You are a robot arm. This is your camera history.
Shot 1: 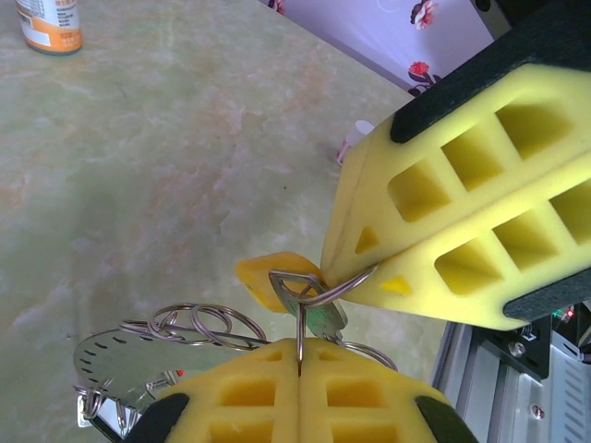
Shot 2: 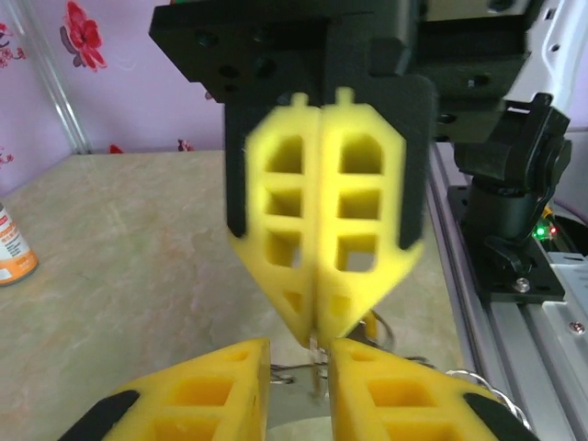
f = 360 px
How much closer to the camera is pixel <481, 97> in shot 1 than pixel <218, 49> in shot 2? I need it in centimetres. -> 3 centimetres.
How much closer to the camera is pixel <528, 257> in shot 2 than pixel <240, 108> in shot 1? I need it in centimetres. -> 8 centimetres.
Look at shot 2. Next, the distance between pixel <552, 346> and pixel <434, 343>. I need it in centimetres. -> 9 centimetres.
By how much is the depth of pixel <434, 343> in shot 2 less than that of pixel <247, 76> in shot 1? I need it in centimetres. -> 18 centimetres.
